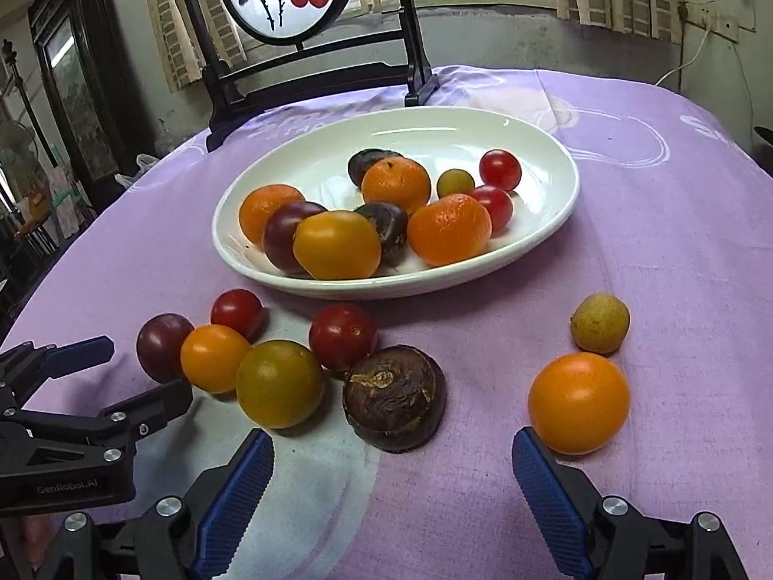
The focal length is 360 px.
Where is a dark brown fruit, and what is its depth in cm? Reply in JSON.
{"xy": [393, 393], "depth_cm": 13.3}
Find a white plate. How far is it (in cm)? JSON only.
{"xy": [439, 138], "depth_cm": 29.0}
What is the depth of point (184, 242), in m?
0.284
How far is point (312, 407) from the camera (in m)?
0.144
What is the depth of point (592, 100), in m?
0.331
